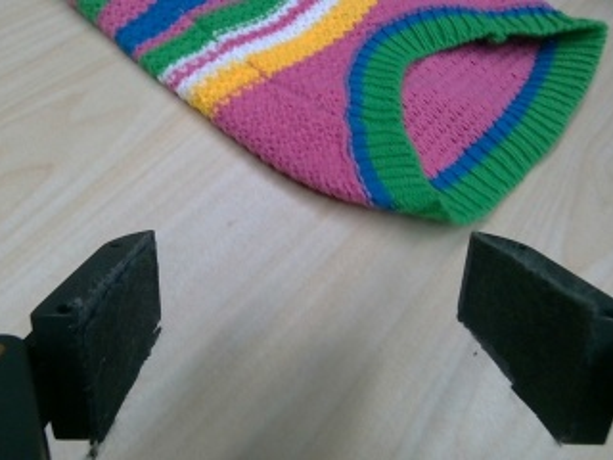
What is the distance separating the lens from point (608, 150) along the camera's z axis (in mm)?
186

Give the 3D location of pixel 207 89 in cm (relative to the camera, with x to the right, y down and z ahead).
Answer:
(-4.0, -5.6, 16.4)

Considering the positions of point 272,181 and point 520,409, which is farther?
point 272,181

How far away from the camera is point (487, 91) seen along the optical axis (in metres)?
0.19

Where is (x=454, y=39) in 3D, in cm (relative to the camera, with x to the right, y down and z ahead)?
(6.7, -8.7, 19.5)

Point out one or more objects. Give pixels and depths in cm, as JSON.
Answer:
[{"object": "sweater hem", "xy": [445, 125], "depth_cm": 17.3}]

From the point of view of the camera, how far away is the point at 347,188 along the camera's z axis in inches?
5.83

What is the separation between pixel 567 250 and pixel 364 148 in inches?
3.29

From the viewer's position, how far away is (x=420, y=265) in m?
0.15

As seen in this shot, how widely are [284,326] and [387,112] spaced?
0.09 metres

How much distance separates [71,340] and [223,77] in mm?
132

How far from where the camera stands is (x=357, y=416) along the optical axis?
12.4cm

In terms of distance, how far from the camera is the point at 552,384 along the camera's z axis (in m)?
0.07

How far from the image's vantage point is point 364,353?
0.437 ft

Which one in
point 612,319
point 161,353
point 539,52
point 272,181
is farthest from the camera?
point 539,52

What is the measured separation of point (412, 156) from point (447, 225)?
0.03m

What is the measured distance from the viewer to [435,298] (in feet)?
0.47

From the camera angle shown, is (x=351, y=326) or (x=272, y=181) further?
(x=272, y=181)
